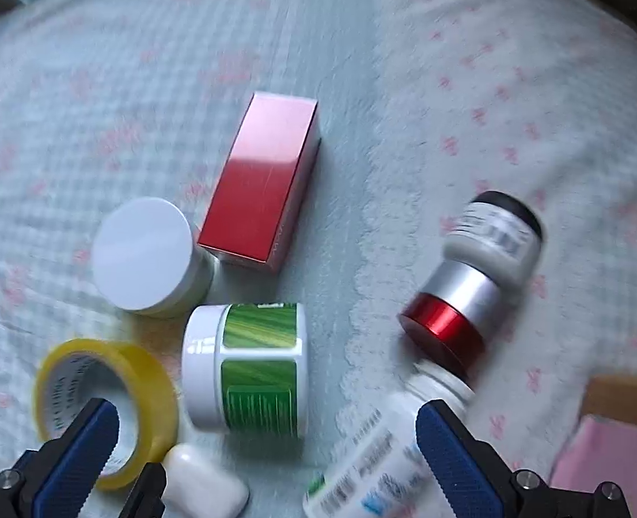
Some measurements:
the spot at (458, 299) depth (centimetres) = 16.5
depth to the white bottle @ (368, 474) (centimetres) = 14.7
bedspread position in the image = (496, 82)
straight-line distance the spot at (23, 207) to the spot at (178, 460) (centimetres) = 26.1
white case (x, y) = (205, 486)
